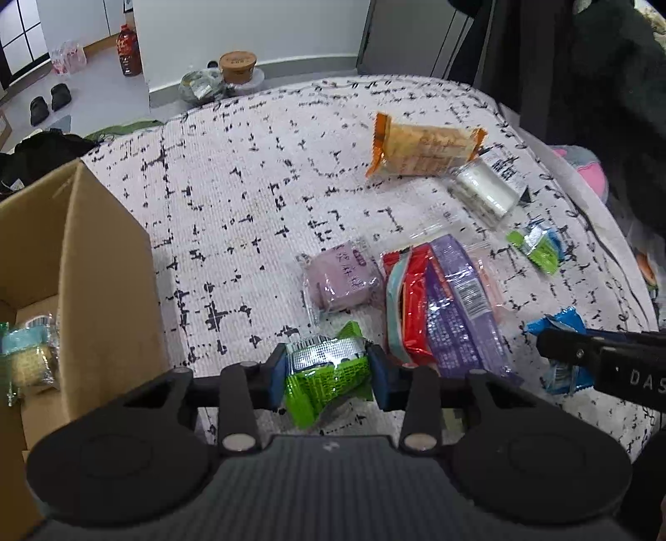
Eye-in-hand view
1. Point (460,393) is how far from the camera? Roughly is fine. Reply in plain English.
That's 9 cm.
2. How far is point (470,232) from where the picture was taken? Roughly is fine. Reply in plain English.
Roughly 22 cm.
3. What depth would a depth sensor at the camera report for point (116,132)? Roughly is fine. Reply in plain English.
87 cm, roughly.
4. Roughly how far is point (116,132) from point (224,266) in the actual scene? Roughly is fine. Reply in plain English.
I get 114 cm.
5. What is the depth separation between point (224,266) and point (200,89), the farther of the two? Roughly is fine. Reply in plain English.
By about 65 cm.
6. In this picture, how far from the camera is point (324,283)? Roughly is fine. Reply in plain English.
The camera is 17 cm from point (324,283).
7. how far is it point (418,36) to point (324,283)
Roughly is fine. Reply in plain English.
113 cm
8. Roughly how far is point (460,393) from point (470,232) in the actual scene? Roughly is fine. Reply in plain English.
Roughly 16 cm.
